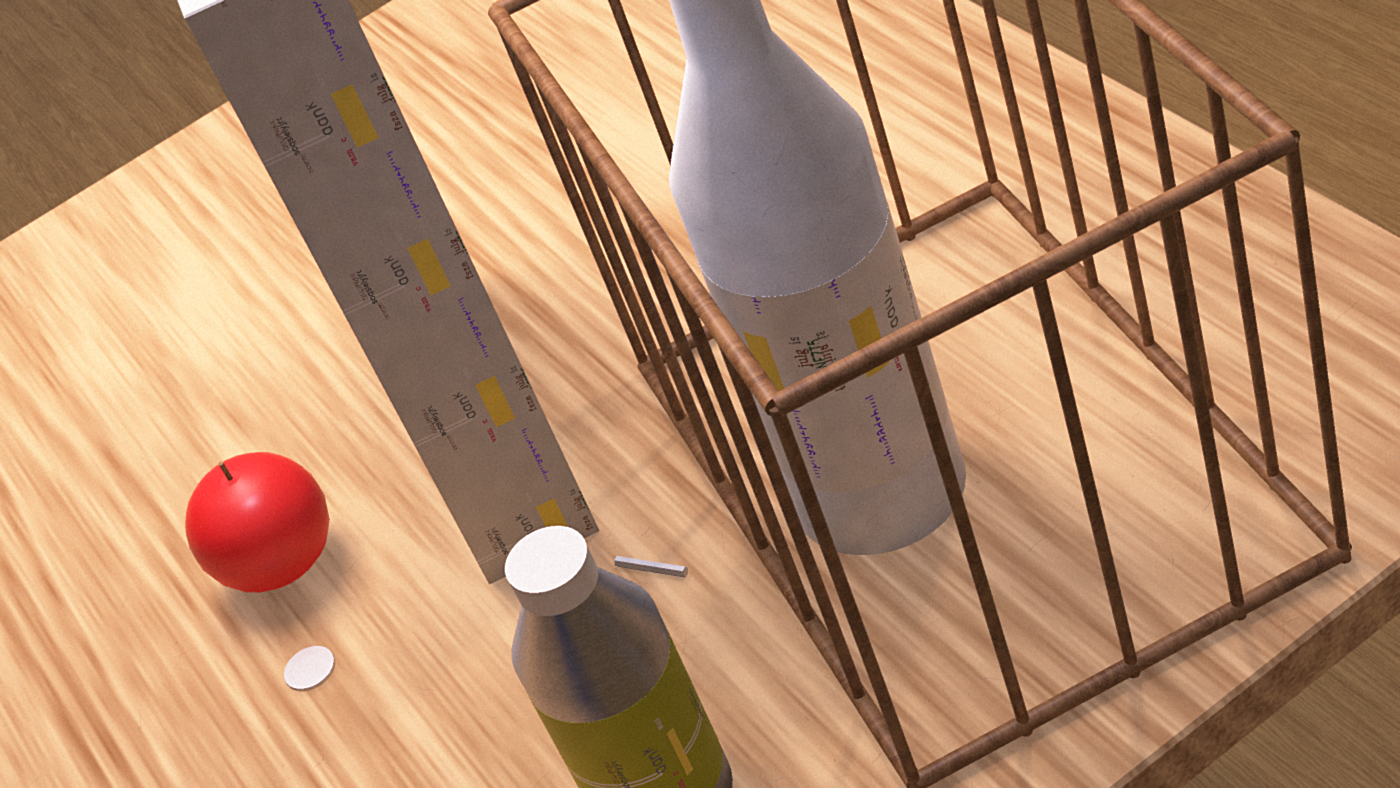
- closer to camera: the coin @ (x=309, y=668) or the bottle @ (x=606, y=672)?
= bottle
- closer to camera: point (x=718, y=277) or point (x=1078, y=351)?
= point (x=718, y=277)
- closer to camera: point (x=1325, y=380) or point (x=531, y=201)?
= point (x=1325, y=380)
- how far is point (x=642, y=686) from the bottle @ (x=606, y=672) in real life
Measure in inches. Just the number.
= 0.7
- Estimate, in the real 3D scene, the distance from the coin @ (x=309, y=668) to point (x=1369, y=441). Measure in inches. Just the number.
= 18.0
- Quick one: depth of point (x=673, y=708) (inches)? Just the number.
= 32.0
